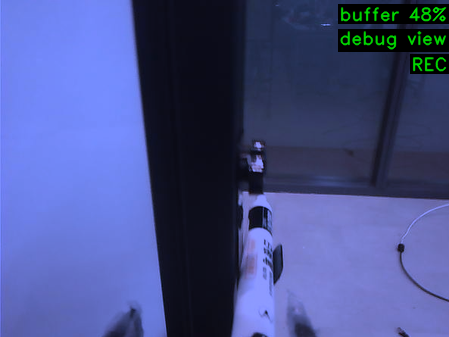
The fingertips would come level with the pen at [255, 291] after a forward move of 3.2 cm.
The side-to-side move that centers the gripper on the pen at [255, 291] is 1.2 cm right.
